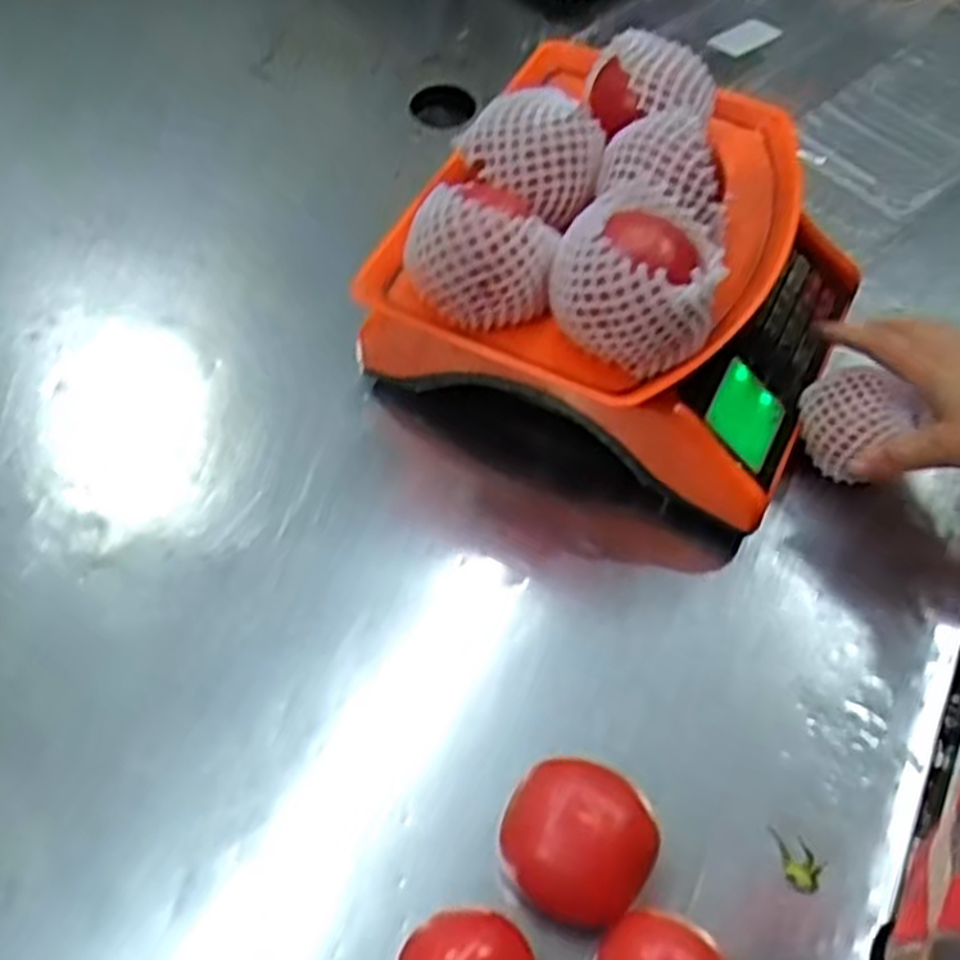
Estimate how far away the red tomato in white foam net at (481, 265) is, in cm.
53.7
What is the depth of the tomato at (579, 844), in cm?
48.8
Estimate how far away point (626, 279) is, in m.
0.504
